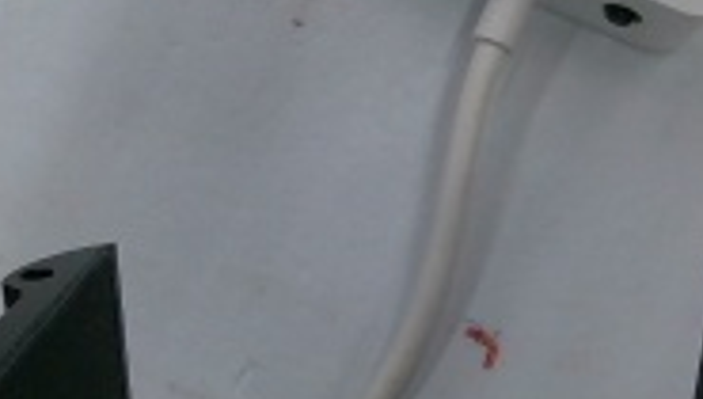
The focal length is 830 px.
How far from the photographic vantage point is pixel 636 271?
205 millimetres

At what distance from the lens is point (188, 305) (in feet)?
0.694

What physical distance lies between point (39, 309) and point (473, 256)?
137 millimetres

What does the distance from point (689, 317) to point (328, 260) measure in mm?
91

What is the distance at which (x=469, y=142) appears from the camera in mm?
199

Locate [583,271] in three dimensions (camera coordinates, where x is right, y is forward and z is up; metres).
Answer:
(0.058, 0.206, -0.018)

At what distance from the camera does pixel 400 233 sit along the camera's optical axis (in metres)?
0.210

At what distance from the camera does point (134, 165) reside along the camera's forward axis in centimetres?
21.5

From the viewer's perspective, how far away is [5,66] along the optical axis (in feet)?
0.717

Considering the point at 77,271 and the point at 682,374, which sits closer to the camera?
the point at 77,271

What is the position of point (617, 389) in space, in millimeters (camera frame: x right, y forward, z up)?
(67, 204, -48)

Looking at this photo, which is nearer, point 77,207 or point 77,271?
point 77,271

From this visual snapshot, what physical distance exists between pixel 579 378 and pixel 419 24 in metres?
0.097

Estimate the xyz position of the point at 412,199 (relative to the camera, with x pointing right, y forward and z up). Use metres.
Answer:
(0.015, 0.210, 0.000)

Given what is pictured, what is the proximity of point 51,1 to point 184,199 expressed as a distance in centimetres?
6.2

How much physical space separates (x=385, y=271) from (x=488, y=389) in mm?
40

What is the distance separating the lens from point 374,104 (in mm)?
212

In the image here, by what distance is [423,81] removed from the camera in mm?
211

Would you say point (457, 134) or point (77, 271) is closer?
point (77, 271)

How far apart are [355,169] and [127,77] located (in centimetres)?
6.4

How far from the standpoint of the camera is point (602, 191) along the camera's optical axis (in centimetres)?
20.7
